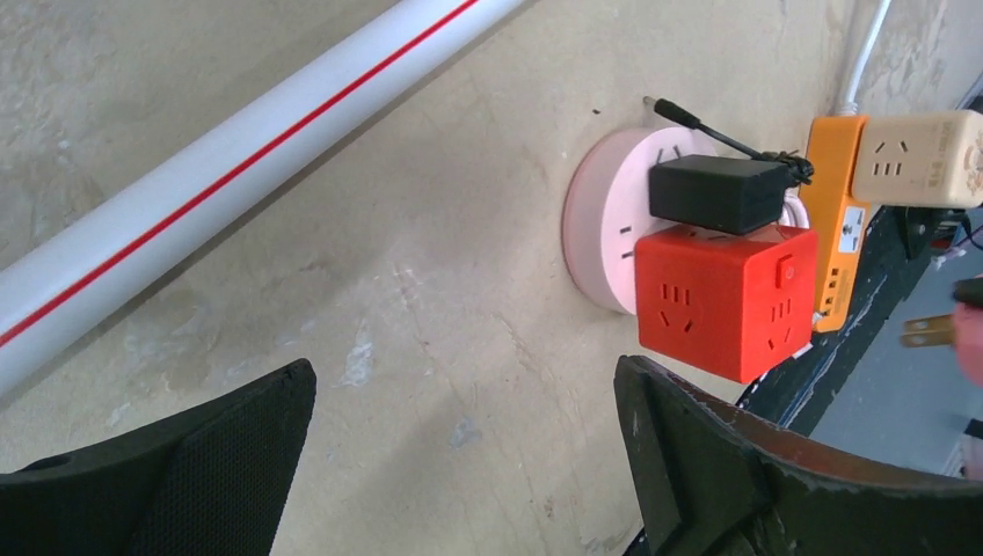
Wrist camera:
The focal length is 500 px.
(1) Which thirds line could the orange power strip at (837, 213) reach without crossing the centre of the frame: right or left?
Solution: Right.
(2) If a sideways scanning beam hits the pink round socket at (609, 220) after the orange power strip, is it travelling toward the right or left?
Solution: Left.
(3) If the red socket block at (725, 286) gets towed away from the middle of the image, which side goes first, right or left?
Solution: Right.
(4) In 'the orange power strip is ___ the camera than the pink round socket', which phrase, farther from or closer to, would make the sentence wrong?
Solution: Closer to.
